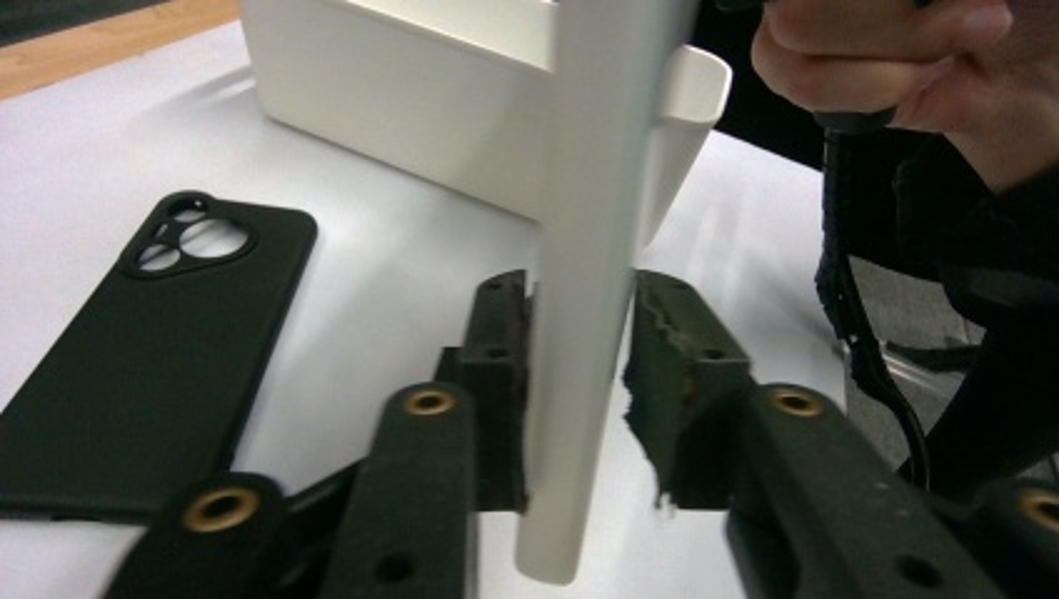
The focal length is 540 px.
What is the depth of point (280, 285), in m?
0.25
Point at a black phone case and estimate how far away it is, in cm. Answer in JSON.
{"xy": [123, 418], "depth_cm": 19.1}
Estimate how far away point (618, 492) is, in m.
0.22
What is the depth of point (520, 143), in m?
0.29
